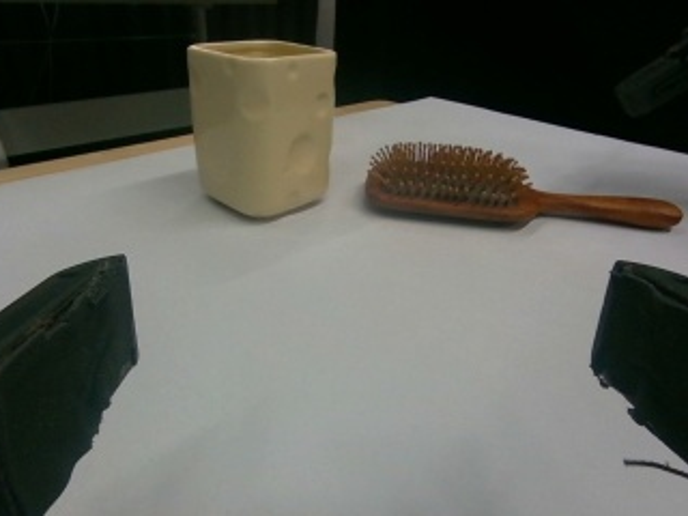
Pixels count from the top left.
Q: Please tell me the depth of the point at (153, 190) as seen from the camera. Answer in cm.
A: 37.5 cm
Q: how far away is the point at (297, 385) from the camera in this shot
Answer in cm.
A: 20.5 cm
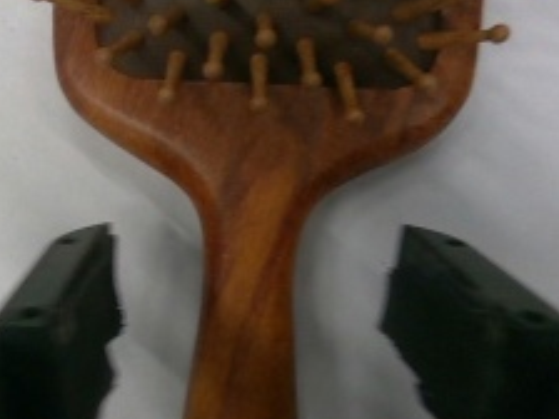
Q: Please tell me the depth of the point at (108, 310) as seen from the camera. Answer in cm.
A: 8.4 cm
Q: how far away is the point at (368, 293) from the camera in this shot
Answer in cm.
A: 12.0 cm
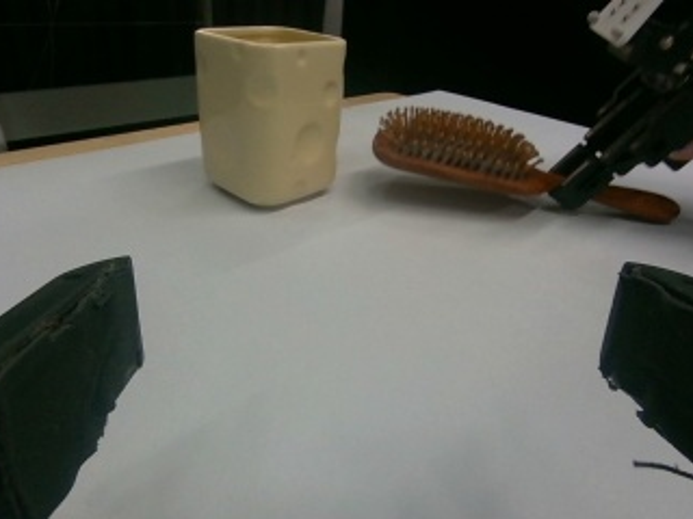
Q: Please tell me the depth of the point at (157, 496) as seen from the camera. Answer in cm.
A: 15.3 cm
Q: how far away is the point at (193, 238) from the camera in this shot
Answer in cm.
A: 29.5 cm
